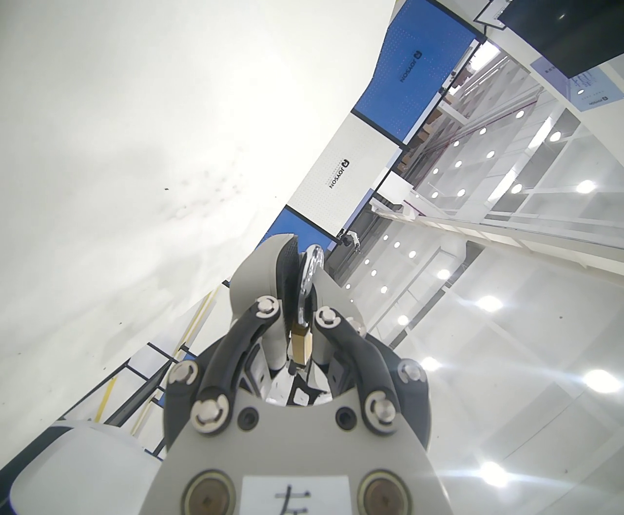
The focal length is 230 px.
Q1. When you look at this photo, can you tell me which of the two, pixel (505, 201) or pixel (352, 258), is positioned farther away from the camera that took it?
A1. Pixel (352, 258).

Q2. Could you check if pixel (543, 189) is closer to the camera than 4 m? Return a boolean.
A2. False

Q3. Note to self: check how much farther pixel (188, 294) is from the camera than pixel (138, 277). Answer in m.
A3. ~0.19 m.

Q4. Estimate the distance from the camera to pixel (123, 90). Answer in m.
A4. ~0.08 m.

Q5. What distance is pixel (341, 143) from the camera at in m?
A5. ~2.91 m.

